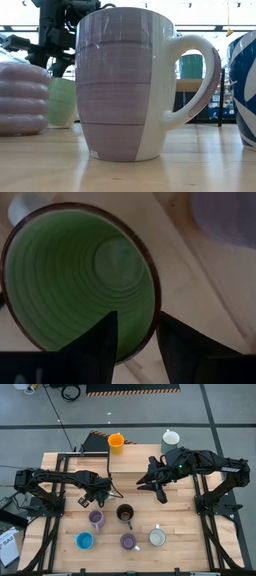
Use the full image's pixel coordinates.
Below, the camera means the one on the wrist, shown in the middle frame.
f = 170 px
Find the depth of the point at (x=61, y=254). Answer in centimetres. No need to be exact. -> around 13 cm
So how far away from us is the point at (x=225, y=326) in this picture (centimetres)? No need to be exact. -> around 22 cm
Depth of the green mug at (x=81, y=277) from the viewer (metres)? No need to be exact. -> around 0.15 m
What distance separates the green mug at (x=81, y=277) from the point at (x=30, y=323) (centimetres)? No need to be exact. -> around 6 cm
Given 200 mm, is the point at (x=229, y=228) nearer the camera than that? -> yes
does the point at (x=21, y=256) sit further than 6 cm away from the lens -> yes
